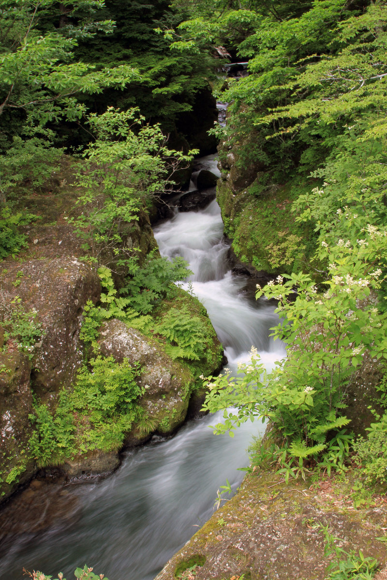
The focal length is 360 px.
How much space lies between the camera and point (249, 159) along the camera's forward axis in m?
10.9

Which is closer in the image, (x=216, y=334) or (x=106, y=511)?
(x=106, y=511)

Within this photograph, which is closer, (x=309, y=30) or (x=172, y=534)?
(x=172, y=534)

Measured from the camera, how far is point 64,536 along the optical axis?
5.04 metres

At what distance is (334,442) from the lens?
12.3 feet

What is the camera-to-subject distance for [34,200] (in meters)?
8.27

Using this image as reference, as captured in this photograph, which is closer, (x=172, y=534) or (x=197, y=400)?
(x=172, y=534)

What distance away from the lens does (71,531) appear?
5.10 meters

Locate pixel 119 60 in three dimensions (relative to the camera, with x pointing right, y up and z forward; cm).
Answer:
(-238, 743, 1171)

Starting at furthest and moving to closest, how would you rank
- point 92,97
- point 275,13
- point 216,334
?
point 92,97
point 275,13
point 216,334

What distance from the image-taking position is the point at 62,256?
7203 mm

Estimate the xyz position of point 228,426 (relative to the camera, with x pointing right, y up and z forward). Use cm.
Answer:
(33, -126, 337)

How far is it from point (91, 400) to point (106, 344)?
96cm

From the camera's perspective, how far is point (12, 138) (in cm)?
927

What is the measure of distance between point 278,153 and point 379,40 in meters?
4.23

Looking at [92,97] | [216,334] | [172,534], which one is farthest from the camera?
[92,97]

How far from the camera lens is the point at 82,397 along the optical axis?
20.1 feet

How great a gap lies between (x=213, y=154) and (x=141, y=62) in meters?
7.66

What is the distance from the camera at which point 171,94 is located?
42.2 ft

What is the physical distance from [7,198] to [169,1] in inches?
394

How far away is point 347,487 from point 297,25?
8.96 m

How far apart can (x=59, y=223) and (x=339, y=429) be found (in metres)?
6.72

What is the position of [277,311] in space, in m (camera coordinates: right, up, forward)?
(0.83, -0.21, 3.58)
